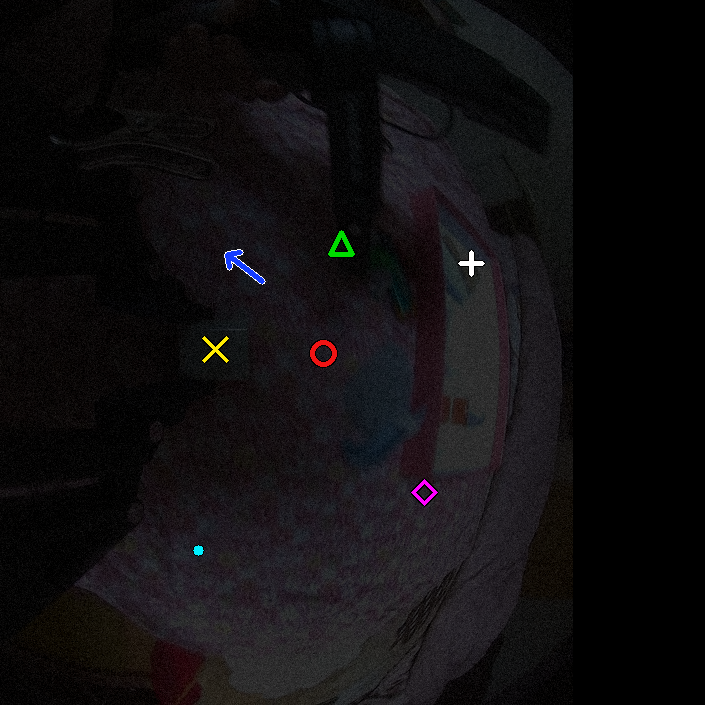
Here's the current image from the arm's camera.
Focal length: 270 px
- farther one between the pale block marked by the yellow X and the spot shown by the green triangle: The spot shown by the green triangle.
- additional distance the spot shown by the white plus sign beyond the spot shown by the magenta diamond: 0.059 metres.
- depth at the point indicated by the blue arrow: 0.146 metres.
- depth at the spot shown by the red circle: 0.164 metres.
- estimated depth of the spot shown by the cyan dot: 0.117 metres.
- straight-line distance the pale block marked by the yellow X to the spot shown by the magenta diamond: 0.221 metres.
